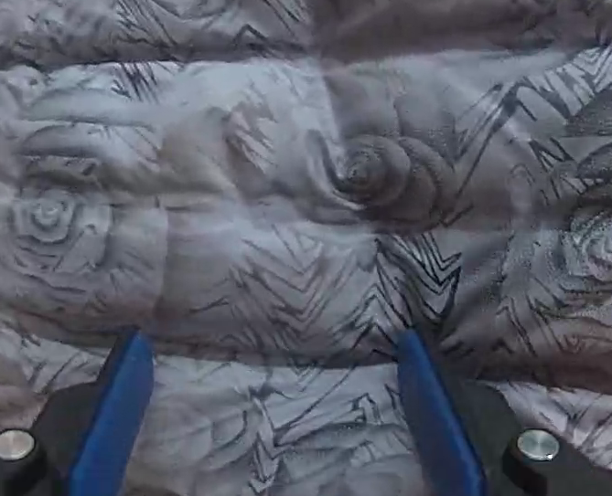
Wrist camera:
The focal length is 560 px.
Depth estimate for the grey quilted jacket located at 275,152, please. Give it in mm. 124
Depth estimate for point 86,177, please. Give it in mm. 122
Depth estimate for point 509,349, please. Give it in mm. 109
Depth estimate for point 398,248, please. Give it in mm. 118
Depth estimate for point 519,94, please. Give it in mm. 108
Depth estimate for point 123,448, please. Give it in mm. 94
